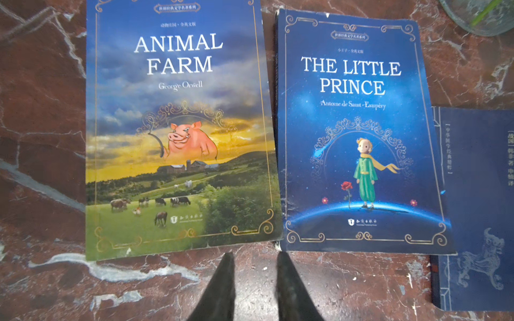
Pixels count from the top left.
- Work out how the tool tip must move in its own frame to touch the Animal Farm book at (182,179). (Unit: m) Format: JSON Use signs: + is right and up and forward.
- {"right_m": -0.058, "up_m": 0.009, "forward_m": 0.059}
